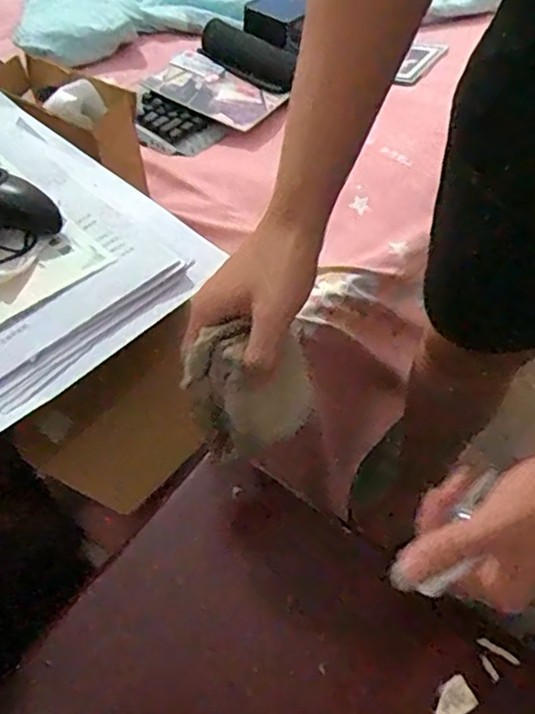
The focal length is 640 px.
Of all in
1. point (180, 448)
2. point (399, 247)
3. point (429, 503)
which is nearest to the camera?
point (429, 503)

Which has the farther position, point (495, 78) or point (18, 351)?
point (495, 78)

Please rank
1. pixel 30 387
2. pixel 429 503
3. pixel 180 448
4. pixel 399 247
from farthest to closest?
pixel 399 247 > pixel 180 448 > pixel 30 387 > pixel 429 503

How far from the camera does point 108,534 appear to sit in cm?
55.7

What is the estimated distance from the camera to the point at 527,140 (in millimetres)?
621

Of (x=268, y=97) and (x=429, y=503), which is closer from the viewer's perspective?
(x=429, y=503)

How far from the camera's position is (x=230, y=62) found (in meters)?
1.053

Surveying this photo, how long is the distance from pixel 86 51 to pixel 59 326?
791mm

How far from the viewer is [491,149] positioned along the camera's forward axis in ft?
2.058

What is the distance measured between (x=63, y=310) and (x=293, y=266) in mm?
209

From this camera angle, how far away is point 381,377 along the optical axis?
967 millimetres

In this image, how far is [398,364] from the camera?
97.5cm

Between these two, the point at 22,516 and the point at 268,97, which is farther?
the point at 268,97

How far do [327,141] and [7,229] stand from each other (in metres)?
0.301

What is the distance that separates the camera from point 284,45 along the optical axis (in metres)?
1.043

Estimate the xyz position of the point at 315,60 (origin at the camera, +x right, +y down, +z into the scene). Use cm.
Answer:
(3.1, -19.5, 41.6)

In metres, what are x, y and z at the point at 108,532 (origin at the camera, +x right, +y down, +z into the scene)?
(-0.137, 0.151, 0.558)

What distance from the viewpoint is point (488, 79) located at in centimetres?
59.6

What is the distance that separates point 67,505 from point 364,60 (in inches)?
16.41

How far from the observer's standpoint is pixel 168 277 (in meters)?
0.558

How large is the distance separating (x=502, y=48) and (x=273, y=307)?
35.7 centimetres

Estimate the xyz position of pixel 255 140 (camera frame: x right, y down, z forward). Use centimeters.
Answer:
(-1.8, -33.0, 96.4)

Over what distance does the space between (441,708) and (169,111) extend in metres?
0.880
